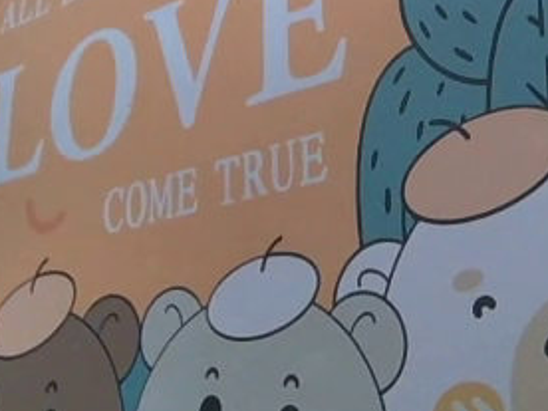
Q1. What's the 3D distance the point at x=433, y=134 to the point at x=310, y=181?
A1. 2.0 centimetres

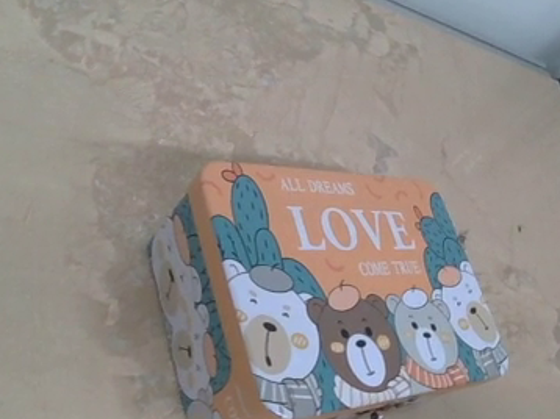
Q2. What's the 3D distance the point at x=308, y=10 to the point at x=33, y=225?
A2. 34.9 centimetres

